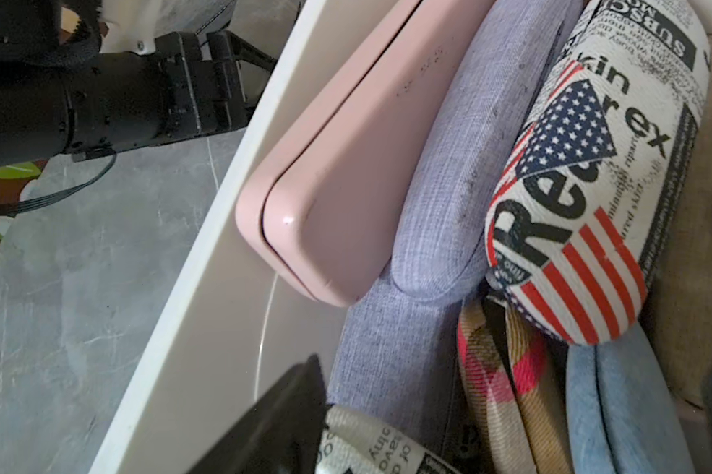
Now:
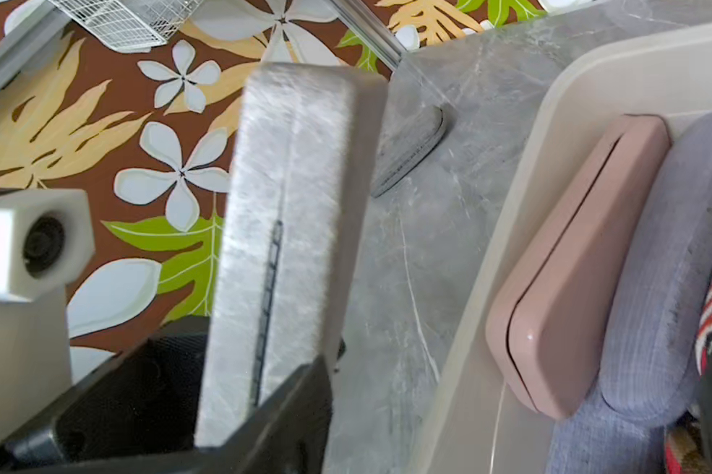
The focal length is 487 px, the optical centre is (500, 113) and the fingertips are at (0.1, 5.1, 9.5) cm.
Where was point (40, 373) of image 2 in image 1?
out of view
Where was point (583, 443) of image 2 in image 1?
[375, 325]
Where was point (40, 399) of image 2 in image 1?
out of view
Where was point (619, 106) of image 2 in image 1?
out of view
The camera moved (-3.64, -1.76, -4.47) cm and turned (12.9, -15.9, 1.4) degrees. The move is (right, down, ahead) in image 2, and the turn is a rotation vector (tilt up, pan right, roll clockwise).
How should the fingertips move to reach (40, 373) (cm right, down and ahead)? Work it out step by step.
Match in image 1: out of view, so can't triangulate
Depth by eye ≈ 17.4 cm
Right of the camera ≈ -16.5 cm
Down from the camera ≈ 8.7 cm
Offset = (right, down, depth) − fingertips = (-16.5, 8.7, 17.4) − (0.1, 5.1, 9.5) = (-16.6, 3.6, 7.9) cm
Would closing now pinch that exact spot? no
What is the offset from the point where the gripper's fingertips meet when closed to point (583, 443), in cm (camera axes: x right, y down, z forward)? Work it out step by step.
Match in image 1: (375, 325)
Lens distortion: small
Without the rotation = (375, 325) rotated by (-12.9, 15.9, -1.4) degrees = (513, 464)
Parallax in x = 513 − 583 = -70 px
Pixels from centre = 513 − 500 = 13 px
Depth = (focal length × move right − pixels from centre × move ahead) ÷ parallax = (487 × (-3.64) − 13 × (-4.47)) ÷ (-70) = (-1772.68 − (-58.11)) ÷ (-70) = -1714.57 ÷ (-70) = 24.5 cm
Right of the camera ≈ 4.2 cm
Down from the camera ≈ 15.5 cm
Offset = (right, down, depth) − fingertips = (4.2, 15.5, 24.5) − (0.1, 5.1, 9.5) = (4.1, 10.4, 15.0) cm
Would closing now pinch that exact spot? no
